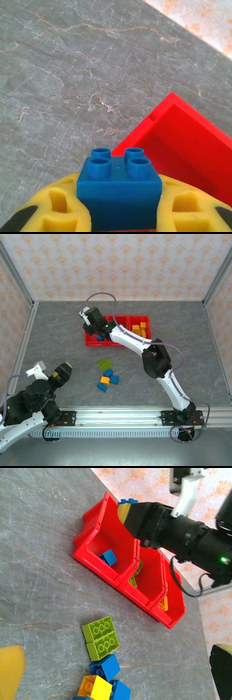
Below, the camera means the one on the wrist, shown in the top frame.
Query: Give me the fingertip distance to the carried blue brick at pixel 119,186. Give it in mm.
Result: 28 millimeters
